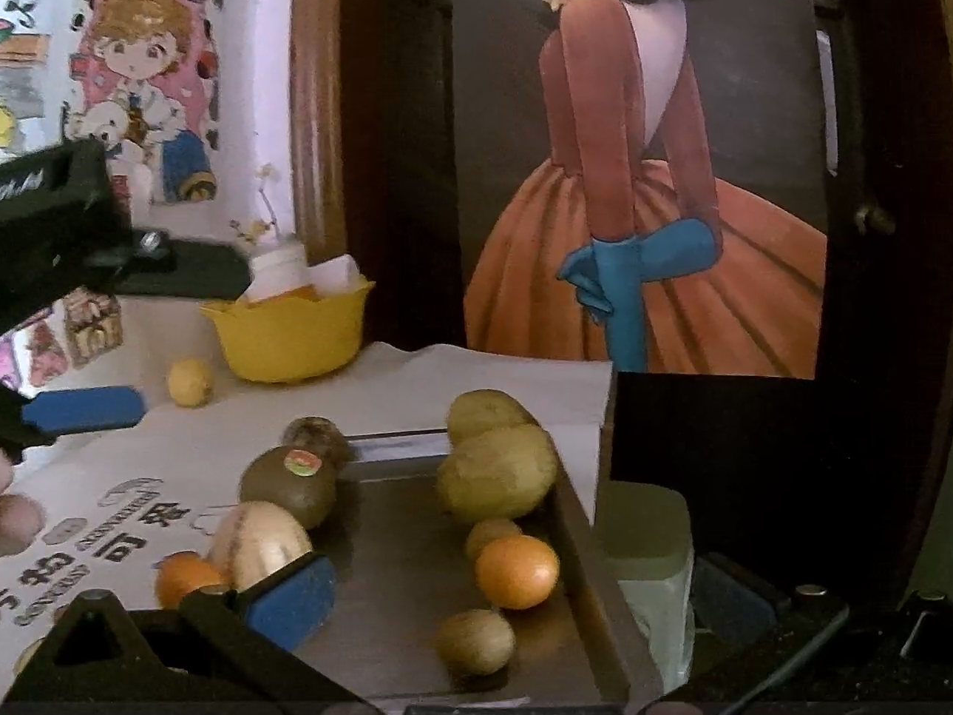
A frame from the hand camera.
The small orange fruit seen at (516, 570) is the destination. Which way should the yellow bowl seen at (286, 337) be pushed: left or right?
right
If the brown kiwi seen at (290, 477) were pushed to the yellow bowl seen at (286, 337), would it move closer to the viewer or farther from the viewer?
farther
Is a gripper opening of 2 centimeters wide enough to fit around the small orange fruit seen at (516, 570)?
no
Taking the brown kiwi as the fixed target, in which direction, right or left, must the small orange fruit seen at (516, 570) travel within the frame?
left
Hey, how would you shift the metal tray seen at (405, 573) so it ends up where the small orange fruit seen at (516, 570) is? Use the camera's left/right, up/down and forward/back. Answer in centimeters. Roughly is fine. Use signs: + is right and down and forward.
6, -1, -4
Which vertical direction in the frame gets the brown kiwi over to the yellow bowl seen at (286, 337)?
up
